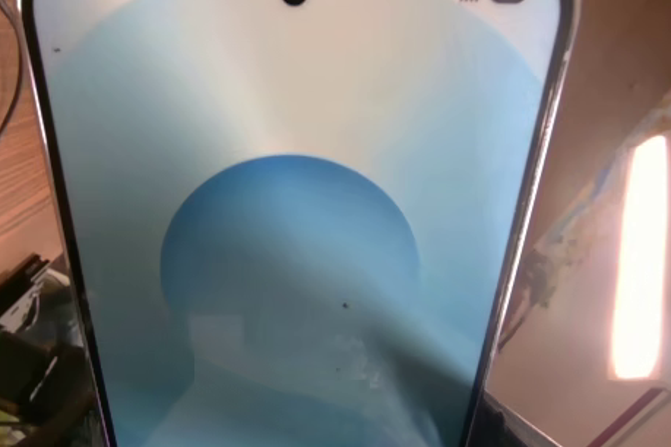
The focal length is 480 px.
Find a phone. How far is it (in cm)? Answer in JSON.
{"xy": [296, 126], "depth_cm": 6.7}
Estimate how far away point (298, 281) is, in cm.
7.8
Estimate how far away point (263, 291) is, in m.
0.08
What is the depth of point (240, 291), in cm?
7.9
